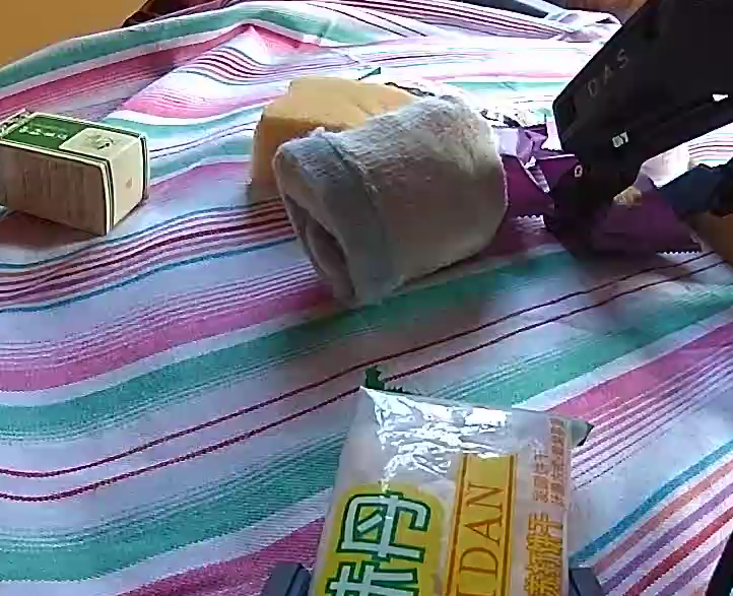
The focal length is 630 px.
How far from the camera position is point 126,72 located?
0.364m

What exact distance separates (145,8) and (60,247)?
51.7cm

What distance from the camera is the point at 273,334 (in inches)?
7.26

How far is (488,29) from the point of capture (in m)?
0.591

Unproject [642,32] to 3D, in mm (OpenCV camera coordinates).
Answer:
(70, -75, 146)

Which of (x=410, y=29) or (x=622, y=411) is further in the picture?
(x=410, y=29)

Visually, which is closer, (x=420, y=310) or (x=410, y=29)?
(x=420, y=310)

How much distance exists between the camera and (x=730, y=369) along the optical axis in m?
0.183

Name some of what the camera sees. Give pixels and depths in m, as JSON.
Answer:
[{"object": "WEIDAN cracker packet", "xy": [438, 479], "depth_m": 0.113}, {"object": "striped tablecloth", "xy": [92, 396], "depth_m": 0.159}]

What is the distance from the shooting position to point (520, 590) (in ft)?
0.310

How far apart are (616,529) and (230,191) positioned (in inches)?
7.69

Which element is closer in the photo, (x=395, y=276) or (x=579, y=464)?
(x=579, y=464)

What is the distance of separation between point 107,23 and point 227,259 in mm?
787

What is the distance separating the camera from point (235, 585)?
117 millimetres

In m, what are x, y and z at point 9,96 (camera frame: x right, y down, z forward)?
(-0.227, -0.138, 0.339)

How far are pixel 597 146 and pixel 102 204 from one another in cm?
17.4

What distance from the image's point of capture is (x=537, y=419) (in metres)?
0.124

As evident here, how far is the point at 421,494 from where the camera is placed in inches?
4.35
